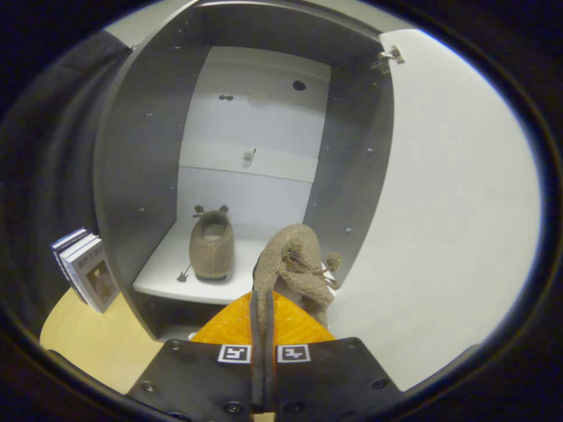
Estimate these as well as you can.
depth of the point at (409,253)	7.5 inches.
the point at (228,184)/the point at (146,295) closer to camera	The point at (146,295).
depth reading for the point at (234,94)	15.3 inches.
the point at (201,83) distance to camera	13.9 inches.
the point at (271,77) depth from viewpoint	15.5 inches.
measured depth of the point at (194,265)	9.3 inches.
